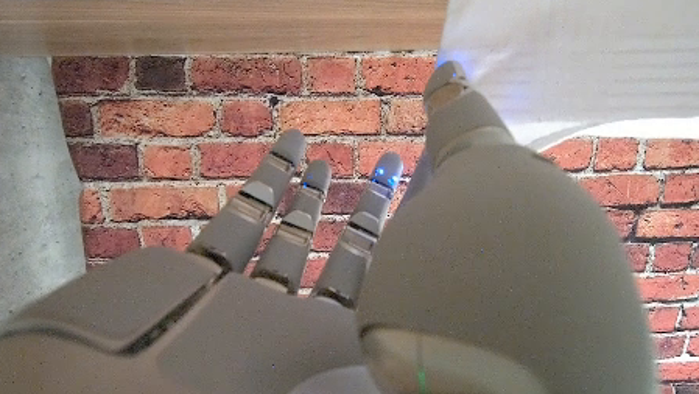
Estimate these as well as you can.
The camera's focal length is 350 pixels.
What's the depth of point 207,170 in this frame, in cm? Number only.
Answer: 64
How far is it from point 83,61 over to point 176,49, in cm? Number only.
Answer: 17
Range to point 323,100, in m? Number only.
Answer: 0.64
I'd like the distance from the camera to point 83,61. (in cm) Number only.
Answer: 61
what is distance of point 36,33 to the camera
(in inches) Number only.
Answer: 19
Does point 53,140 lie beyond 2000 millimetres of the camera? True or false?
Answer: false
